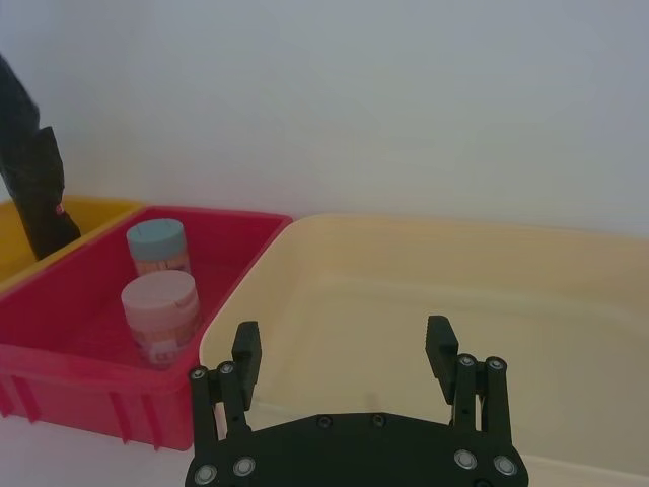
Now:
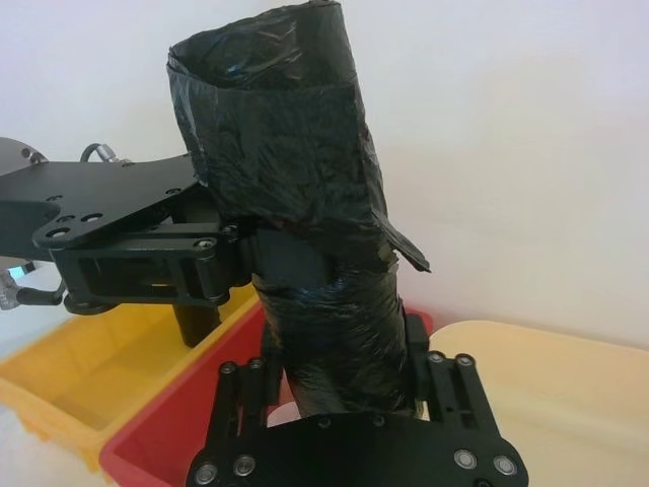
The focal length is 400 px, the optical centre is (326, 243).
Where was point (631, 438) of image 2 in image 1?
[451, 291]
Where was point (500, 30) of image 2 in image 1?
out of view
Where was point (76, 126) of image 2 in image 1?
out of view
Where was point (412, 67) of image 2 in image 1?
out of view
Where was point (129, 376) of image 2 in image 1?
out of view
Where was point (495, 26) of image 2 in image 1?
out of view
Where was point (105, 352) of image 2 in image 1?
out of view
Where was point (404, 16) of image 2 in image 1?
out of view
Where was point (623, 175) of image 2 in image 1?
[425, 61]
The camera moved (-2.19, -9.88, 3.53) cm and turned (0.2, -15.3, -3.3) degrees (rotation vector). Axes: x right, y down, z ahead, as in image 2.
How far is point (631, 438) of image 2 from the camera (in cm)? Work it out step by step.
Match in image 1: (451, 291)
Lens distortion: small
Without the rotation = (451, 291) rotated by (-0.2, 15.3, 3.3) degrees = (579, 310)
Shift in y = 310 - 438 = -128 px
Pixels from centre = 310 - 243 = 67 px
Depth = (focal length * move down - pixels from centre * move ahead) / shift = (400 * (-9.88) - 67 * 3.53) / (-128) = (-3952 - 236.51) / (-128) = -4188.51 / (-128) = 32.7 cm
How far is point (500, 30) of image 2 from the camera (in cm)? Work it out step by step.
Match in image 1: out of view, so can't triangulate
Depth by eye: about 26.4 cm
